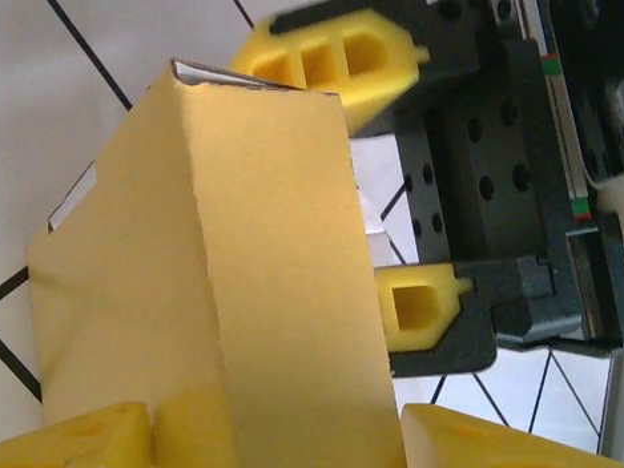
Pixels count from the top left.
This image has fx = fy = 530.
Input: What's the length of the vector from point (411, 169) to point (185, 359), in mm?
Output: The segment joining point (411, 169) and point (185, 359) has a length of 122 millimetres.
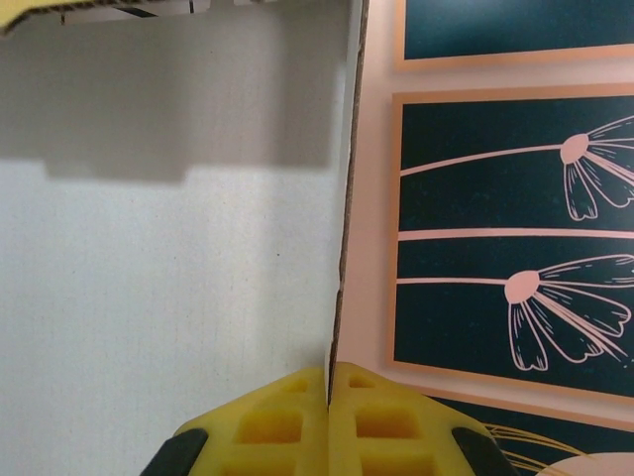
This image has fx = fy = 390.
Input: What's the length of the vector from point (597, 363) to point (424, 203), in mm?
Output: The segment joining point (597, 363) and point (424, 203) has a length of 255 millimetres.
